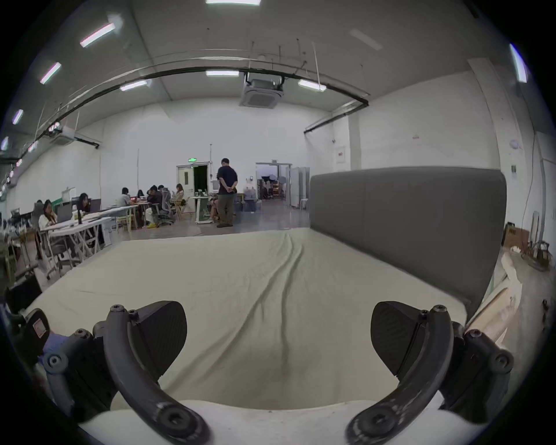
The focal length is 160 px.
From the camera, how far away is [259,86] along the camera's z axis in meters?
2.988

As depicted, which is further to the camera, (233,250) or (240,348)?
(233,250)

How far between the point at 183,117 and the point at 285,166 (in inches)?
212.60

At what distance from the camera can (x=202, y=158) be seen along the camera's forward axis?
20.392 feet

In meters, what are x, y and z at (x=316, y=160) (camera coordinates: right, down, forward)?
(1.934, -3.161, 7.875)

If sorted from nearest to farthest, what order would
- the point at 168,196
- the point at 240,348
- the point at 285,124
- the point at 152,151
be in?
the point at 240,348 → the point at 168,196 → the point at 152,151 → the point at 285,124

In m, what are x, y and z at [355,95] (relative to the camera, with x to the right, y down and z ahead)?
(2.275, -3.747, 3.561)

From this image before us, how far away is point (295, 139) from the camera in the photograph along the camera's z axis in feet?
24.097

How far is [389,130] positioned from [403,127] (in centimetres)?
75.3

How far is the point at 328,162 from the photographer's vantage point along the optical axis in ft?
26.573

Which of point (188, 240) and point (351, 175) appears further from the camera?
point (188, 240)

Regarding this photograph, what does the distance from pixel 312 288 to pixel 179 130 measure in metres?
7.868

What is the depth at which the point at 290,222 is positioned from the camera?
4585 millimetres

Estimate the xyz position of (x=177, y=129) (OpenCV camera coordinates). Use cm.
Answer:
(-434.9, -405.3, 551.8)

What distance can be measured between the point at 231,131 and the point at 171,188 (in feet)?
11.790

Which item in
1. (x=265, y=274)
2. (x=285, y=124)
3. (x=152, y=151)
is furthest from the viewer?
(x=285, y=124)

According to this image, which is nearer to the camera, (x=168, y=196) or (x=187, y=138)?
(x=168, y=196)

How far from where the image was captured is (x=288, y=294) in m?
0.575

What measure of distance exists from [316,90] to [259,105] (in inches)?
146.10

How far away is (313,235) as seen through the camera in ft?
4.355

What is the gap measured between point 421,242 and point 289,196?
7353mm

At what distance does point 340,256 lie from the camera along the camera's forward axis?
0.885m

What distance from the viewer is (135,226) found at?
12.273 feet
